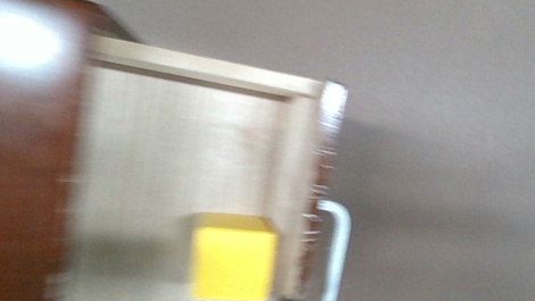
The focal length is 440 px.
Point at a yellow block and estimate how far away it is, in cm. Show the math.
Position in the image: (234, 245)
Opposite edges: (192, 255), (274, 261)
Apparent span = √((274 − 192)² + (261 − 255)²) = 82 px
True span ≈ 4.9 cm
Depth = focal length × true span / apparent span = 440 × 4.9 / 82 = 26.3 cm
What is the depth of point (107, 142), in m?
0.274
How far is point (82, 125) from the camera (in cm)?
22.4
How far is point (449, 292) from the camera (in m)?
0.517
